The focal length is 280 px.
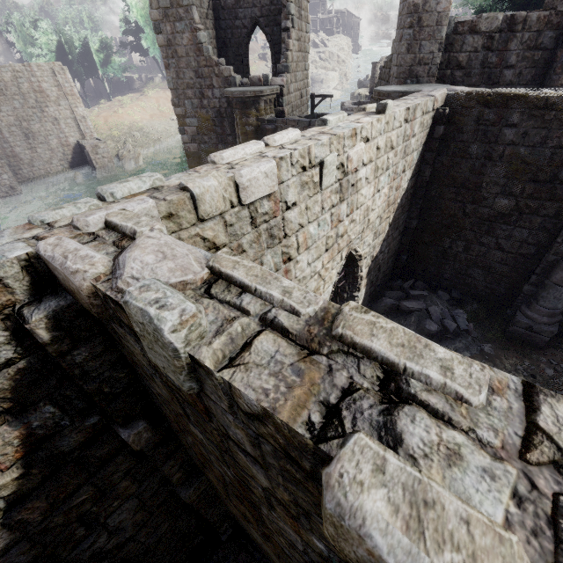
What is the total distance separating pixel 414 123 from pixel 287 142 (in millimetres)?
4376

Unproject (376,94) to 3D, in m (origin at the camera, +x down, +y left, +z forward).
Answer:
(-6.23, -3.18, 9.38)

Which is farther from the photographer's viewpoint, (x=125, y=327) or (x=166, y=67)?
(x=166, y=67)

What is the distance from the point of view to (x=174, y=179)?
317 centimetres

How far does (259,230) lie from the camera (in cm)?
371

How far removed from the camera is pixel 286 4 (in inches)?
487

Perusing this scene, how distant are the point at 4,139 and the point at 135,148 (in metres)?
11.6

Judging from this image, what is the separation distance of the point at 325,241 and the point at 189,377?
429 cm

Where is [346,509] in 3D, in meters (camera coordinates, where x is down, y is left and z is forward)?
(0.59, -0.17, 0.73)

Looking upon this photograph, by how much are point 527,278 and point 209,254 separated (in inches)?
414

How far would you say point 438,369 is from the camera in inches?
39.8

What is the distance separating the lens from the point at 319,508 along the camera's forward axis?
1.21 meters

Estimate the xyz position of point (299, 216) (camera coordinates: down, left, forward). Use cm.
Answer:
(-99, -28, 430)

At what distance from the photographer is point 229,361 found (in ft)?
3.65

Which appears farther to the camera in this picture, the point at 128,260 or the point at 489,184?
the point at 489,184

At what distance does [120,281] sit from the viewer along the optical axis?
4.90 ft

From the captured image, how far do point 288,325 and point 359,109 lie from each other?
6.34 meters

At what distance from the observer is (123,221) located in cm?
209

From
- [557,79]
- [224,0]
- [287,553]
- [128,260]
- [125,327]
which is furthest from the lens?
[224,0]

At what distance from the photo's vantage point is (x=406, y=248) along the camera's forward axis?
34.0ft

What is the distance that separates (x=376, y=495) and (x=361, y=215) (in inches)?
235

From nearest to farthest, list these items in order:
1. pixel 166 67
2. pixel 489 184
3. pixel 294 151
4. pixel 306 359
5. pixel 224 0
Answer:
pixel 306 359
pixel 294 151
pixel 489 184
pixel 166 67
pixel 224 0

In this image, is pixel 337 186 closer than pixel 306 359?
No
